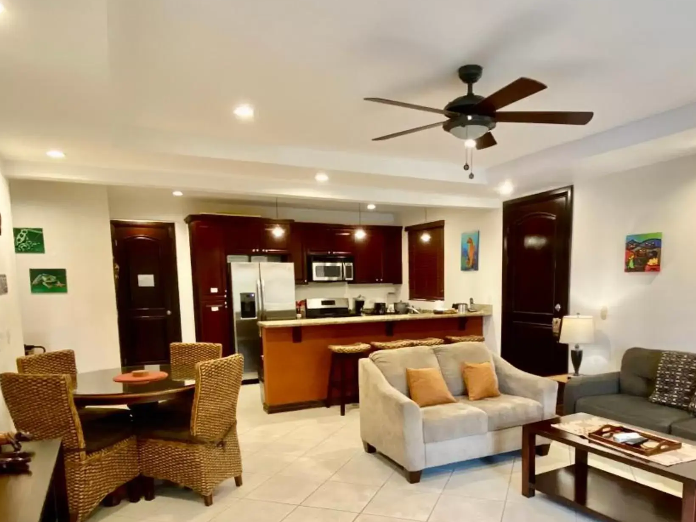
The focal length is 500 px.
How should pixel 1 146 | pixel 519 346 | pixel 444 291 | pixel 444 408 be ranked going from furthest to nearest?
pixel 444 291, pixel 519 346, pixel 1 146, pixel 444 408

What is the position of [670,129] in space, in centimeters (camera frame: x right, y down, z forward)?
(235, -92, 363)

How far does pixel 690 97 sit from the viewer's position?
3403 mm

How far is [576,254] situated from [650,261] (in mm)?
868

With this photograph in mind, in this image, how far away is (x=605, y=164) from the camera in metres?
4.47

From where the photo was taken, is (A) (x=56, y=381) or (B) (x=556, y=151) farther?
(B) (x=556, y=151)

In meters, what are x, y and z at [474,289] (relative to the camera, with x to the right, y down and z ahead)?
(1.77, 0.44, 6.81)

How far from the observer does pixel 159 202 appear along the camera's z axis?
686cm

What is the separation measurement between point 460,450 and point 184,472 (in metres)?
1.85

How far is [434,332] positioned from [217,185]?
307cm

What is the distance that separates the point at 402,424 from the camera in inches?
129

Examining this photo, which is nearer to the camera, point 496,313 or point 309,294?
point 496,313

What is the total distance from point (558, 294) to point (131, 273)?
519 cm

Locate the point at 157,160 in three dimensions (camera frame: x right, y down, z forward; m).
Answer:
(-1.59, -0.80, 4.67)

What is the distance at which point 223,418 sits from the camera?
3.16 metres

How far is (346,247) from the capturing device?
770cm

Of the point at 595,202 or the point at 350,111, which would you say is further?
the point at 595,202

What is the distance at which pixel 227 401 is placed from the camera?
3192 mm

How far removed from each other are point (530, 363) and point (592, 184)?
2.09 m

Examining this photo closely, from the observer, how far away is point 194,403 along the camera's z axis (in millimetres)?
3021

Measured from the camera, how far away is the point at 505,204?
20.4 feet

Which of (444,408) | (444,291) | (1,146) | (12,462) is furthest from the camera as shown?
(444,291)

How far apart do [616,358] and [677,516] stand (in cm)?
249
